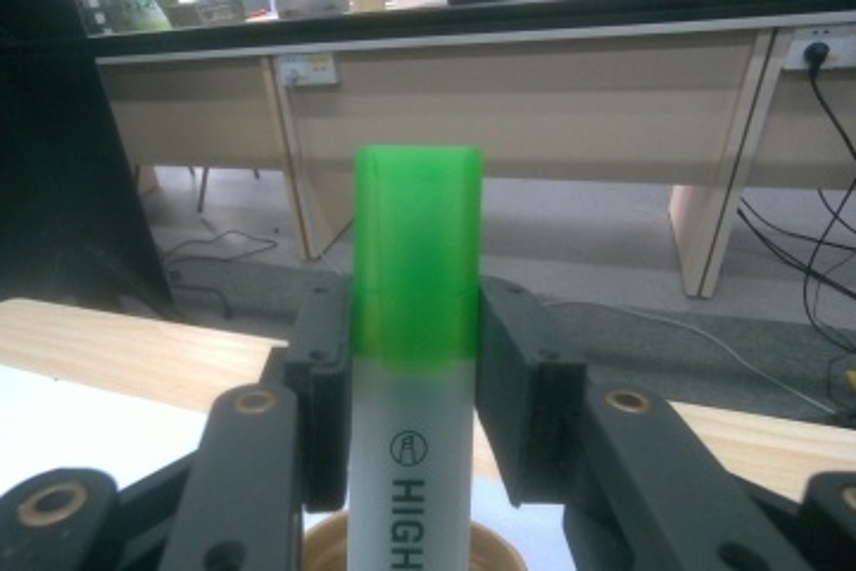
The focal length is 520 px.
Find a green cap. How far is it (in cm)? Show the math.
Position in the image: (419, 182)
Edge pixels: (413, 370), (419, 149)
Span in the image = √((419 − 413)² + (370 − 149)²) = 221 px
Actual span ≈ 3.9 cm
Distance from the camera = focal length × actual span ÷ span in the image = 520 × 3.9 ÷ 221 = 9.2 cm
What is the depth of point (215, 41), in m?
1.021
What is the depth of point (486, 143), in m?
1.410
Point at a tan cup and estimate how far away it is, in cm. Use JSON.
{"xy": [486, 541], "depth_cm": 15.5}
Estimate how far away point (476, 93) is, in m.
1.351
